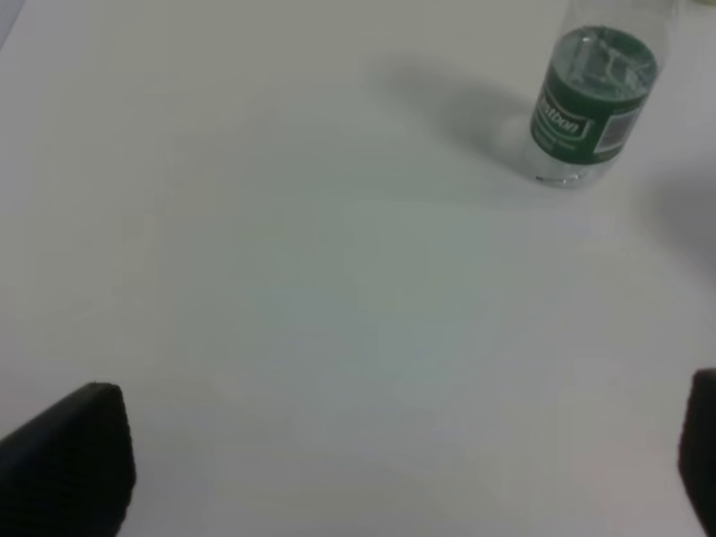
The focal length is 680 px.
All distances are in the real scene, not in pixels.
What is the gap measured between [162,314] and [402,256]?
0.135 meters

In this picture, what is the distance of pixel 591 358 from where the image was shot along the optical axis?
0.349m

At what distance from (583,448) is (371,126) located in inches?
9.56

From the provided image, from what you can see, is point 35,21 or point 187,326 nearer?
point 187,326

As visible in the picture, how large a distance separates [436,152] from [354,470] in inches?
8.60

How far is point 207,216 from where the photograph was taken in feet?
1.325

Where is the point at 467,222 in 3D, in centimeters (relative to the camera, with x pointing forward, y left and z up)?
(40.6, -6.6, 2.5)

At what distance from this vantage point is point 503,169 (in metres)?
0.433

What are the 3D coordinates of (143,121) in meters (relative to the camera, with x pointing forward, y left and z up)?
(0.453, 0.141, 0.094)

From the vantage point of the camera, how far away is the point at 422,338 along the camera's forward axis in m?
0.354

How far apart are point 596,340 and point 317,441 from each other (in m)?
0.154

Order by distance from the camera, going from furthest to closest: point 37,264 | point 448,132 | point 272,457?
point 448,132, point 37,264, point 272,457

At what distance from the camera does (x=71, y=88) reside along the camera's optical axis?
1.546 ft

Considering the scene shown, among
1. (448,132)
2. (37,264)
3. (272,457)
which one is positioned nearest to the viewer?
(272,457)

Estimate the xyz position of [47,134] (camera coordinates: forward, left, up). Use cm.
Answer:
(44.3, 19.9, 8.3)

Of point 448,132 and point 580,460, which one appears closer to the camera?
point 580,460

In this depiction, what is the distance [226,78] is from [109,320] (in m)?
0.206

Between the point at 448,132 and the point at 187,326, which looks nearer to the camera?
the point at 187,326

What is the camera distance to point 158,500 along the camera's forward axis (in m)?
0.298

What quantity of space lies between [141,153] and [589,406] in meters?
0.304

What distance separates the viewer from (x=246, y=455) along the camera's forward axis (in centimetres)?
31.2

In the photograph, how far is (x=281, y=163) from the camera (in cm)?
43.2

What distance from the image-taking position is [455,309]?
367mm
